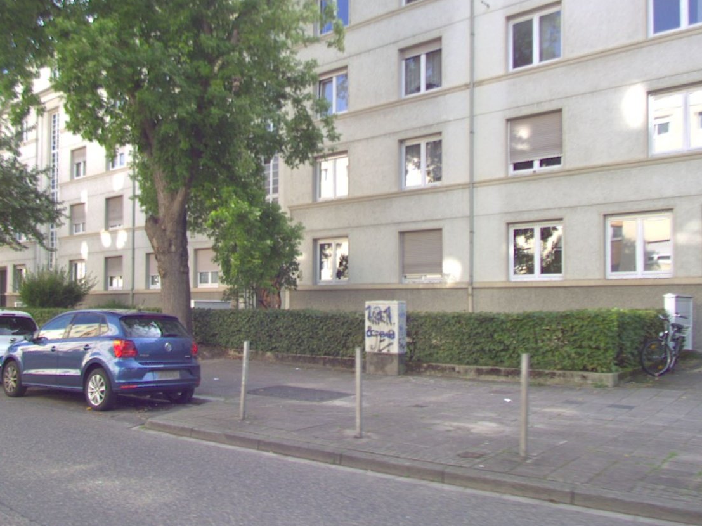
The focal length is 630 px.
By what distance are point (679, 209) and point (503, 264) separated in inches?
182

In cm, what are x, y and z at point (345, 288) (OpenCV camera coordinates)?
(-24, 89, 2233)

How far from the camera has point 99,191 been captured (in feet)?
105

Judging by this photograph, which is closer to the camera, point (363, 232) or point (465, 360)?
point (465, 360)

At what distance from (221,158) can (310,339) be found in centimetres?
476

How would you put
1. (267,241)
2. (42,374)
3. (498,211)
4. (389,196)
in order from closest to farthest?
(42,374)
(267,241)
(498,211)
(389,196)

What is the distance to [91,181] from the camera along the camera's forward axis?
32.6 m

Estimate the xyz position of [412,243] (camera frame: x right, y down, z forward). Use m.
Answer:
(1.98, -0.63, 21.10)

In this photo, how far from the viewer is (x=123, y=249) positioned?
30560mm

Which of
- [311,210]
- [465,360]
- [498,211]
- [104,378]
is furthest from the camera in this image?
[311,210]

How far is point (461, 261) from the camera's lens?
65.1 feet

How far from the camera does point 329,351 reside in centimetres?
1407

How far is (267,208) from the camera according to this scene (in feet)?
51.6

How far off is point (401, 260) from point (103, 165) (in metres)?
18.7

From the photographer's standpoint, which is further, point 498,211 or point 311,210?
point 311,210

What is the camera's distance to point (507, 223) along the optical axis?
62.6ft

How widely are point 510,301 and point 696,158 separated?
18.8 ft

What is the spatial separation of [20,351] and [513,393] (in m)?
7.89

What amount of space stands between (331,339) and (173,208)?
4.97 metres

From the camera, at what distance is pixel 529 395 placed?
9546 mm

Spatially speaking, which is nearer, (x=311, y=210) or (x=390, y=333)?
(x=390, y=333)

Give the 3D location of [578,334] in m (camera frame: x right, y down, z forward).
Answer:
(3.64, 1.14, 10.57)

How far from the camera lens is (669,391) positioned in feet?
31.4
